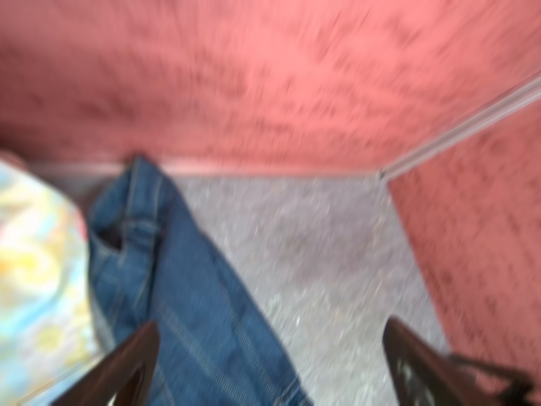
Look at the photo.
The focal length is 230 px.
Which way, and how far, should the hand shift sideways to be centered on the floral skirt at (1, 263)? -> 24.7 cm to the left
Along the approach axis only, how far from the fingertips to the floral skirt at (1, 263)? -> About 10.7 cm
